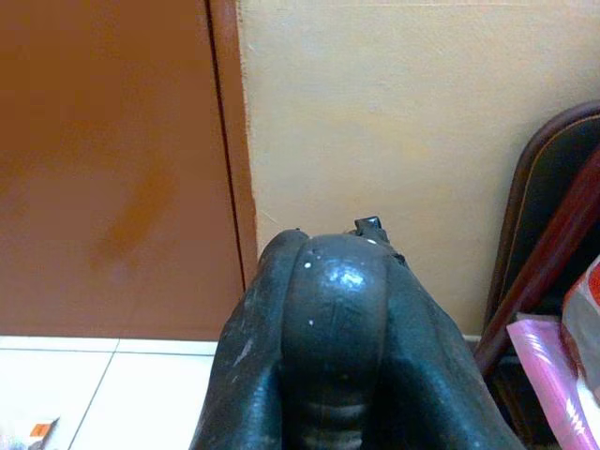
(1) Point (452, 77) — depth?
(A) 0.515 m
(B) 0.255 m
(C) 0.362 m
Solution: (A) 0.515 m
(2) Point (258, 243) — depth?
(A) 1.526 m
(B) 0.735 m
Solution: (B) 0.735 m
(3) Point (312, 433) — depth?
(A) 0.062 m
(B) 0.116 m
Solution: (A) 0.062 m
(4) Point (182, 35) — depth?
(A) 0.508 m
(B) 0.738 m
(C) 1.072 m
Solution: (A) 0.508 m
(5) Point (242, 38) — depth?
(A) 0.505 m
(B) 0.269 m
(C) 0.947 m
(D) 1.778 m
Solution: (A) 0.505 m
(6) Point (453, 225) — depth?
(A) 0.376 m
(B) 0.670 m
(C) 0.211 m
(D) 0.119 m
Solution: (B) 0.670 m
